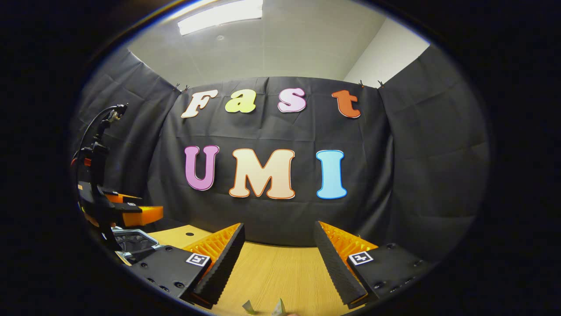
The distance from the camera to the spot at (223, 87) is 38.8 inches.
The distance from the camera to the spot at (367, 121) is 31.9 inches.
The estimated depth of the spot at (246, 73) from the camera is 78.8 inches.
